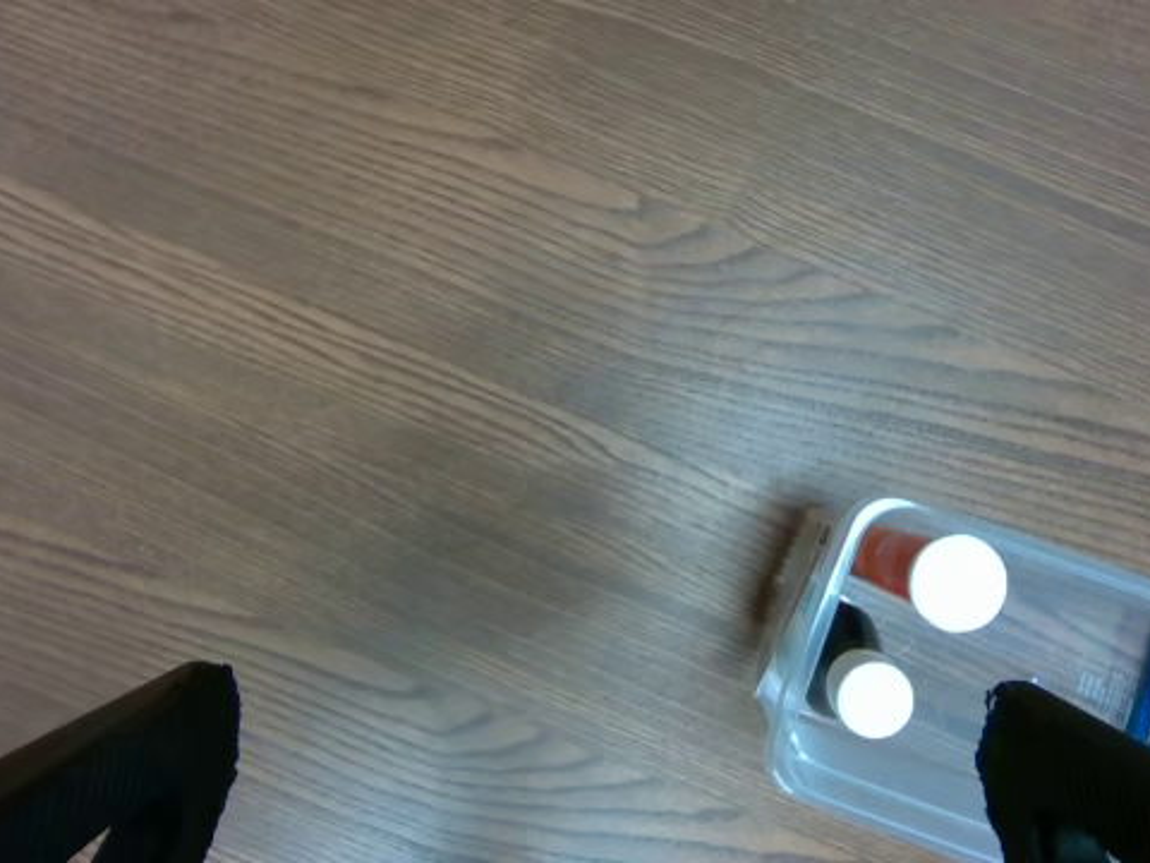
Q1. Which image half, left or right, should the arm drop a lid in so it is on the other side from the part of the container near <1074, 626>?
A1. left

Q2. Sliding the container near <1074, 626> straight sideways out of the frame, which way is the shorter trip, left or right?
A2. right

